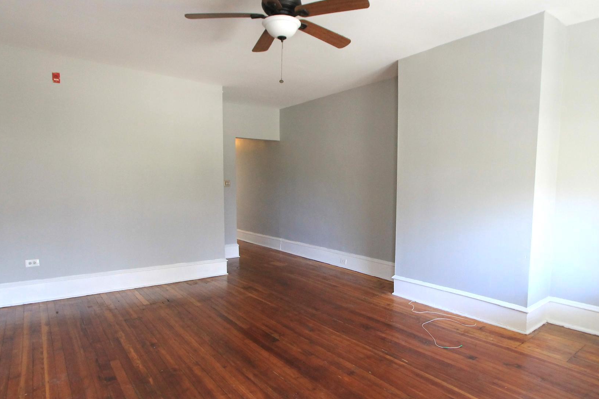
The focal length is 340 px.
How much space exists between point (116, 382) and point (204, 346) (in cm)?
67

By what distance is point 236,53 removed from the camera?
3867 mm

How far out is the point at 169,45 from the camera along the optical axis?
12.2ft

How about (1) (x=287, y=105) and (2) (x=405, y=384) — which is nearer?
(2) (x=405, y=384)

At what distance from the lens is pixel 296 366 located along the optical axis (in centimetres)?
250

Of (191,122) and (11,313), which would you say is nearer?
(11,313)

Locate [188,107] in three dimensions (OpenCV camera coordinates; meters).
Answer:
(-1.53, -1.28, 5.01)

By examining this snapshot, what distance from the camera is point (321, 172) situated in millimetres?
5926

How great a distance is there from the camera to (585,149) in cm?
291

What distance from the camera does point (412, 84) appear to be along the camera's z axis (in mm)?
3847

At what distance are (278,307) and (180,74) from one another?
10.7 feet

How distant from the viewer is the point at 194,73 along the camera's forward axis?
4654 mm

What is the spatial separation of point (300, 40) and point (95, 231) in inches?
130

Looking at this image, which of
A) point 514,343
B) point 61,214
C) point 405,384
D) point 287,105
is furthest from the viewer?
point 287,105

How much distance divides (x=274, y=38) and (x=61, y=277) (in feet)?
12.0

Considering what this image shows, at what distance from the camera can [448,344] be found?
109 inches

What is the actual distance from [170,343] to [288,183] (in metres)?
4.13

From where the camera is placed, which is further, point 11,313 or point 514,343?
point 11,313

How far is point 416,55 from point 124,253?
4281mm

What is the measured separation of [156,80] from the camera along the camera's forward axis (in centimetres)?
476

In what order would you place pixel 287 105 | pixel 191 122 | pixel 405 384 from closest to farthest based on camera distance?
pixel 405 384
pixel 191 122
pixel 287 105

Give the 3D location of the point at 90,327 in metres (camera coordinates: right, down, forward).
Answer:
(-1.94, 1.21, 3.33)

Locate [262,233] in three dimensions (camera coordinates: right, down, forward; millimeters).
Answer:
(-782, 742, 7507)
